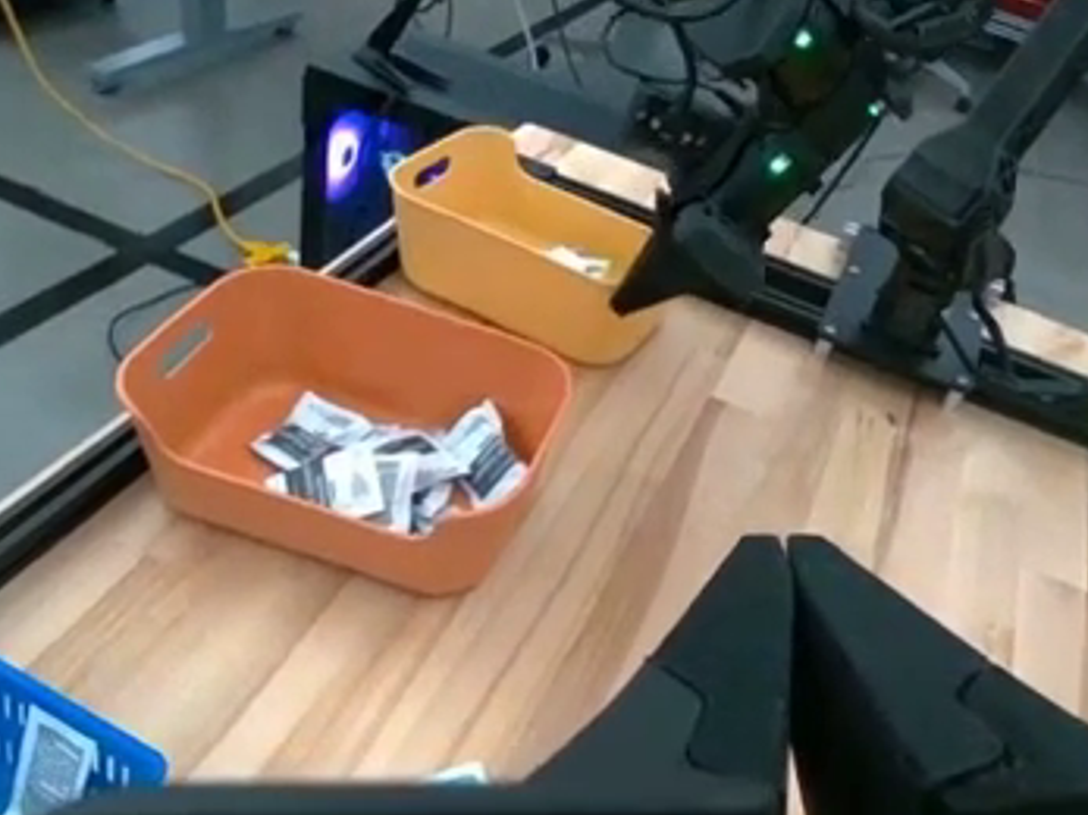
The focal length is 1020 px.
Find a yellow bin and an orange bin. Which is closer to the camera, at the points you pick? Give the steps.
Yellow bin: at (553, 296), depth ≈ 69.6 cm
Orange bin: at (283, 330), depth ≈ 58.5 cm
Depths: 58.5 < 69.6
Closer to the camera: orange bin
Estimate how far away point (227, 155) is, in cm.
239.1
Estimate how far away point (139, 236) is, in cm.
207.1
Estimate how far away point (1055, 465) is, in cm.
75.2
